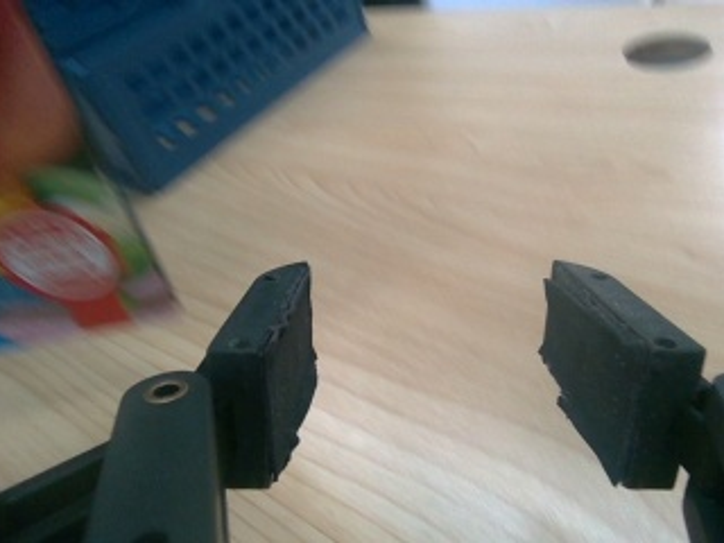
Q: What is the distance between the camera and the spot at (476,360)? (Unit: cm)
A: 18.3 cm
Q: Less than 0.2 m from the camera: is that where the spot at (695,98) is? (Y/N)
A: N
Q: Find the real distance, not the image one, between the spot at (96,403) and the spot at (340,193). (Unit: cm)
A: 15.9 cm
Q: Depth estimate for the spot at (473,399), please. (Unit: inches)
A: 6.8 in
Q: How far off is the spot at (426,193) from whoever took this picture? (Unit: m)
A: 0.263 m
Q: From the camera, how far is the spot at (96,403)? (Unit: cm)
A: 21.7 cm
